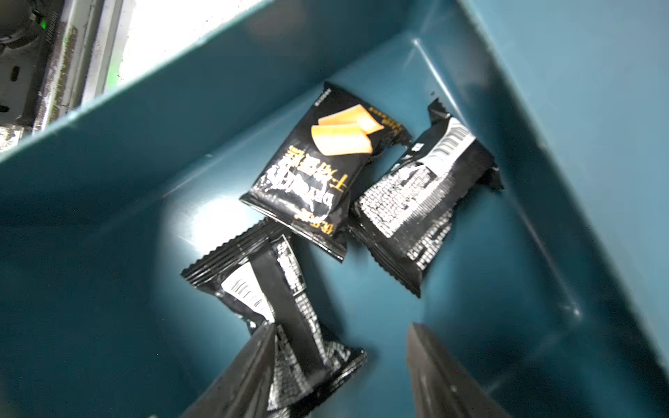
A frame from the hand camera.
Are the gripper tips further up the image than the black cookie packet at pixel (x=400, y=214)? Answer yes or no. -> No.
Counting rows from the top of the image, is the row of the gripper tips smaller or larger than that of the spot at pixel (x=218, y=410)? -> The row number is smaller for the gripper tips.
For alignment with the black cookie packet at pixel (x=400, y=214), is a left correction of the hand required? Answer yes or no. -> no
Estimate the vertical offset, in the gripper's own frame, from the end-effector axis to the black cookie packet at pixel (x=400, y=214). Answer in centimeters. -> Shift 3.8 cm up.
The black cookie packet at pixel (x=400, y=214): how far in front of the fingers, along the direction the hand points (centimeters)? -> Around 3.2 cm to go.
